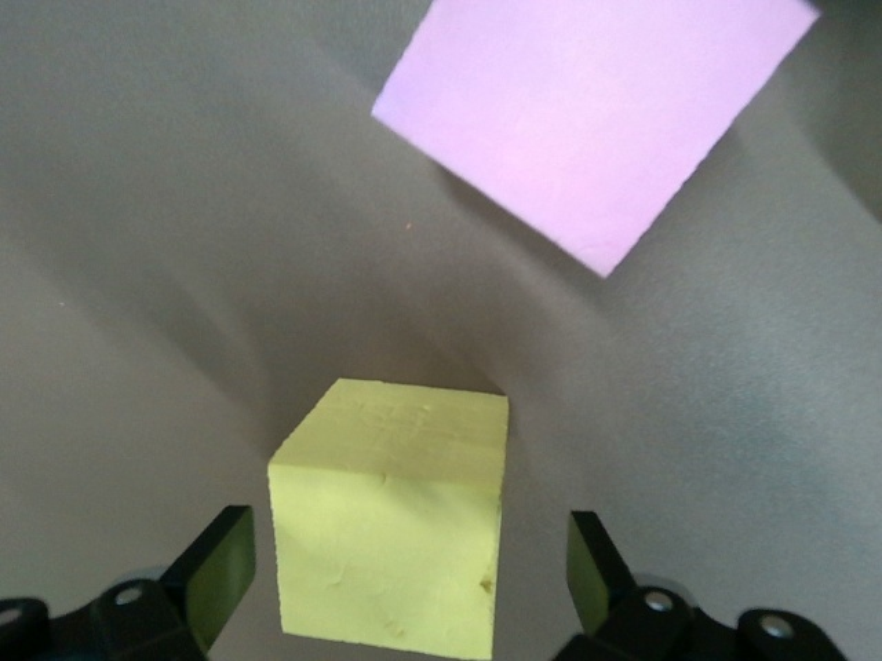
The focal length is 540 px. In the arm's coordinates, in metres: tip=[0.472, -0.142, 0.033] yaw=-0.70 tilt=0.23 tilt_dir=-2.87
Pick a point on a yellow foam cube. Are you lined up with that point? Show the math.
Yellow foam cube: pixel (389, 521)
Going straight down, the gripper lands at: (411, 538)
Error right in the image ≈ -0.002 m
Error up in the image ≈ 0.019 m
Image right, in the arm's axes = (cos(yaw), sin(yaw)) = (cos(-0.70), sin(-0.70)) = (0.765, -0.644)
Image up, in the arm's axes = (-sin(yaw), cos(yaw)) = (0.644, 0.765)
Move = error right * image right + error up * image up = -0.002 * (0.765, -0.644) + 0.019 * (0.644, 0.765) = (0.011, 0.016) m
Target = tip + move = (0.472, -0.142) + (0.011, 0.016) = (0.483, -0.126) m
Length of the move = sqrt(0.011^2 + 0.016^2) = 0.019 m
Lined up (within 0.02 m)? 0.019 < 0.02, so yes
